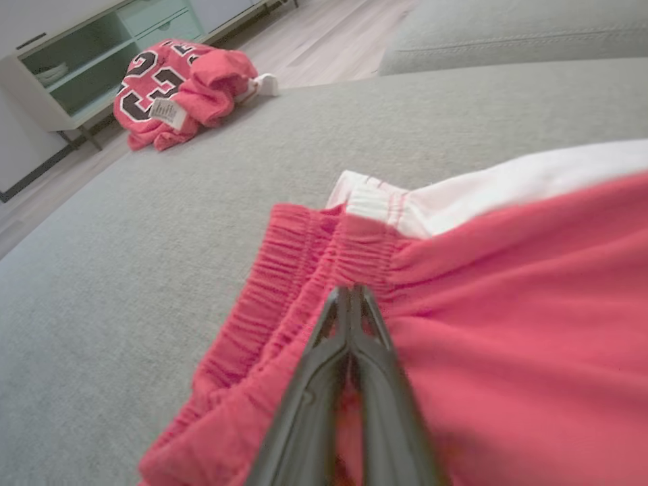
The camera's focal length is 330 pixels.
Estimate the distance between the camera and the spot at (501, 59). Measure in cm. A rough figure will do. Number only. 38
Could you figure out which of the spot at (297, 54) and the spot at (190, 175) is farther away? spot at (297, 54)
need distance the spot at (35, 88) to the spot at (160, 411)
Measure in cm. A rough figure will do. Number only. 212
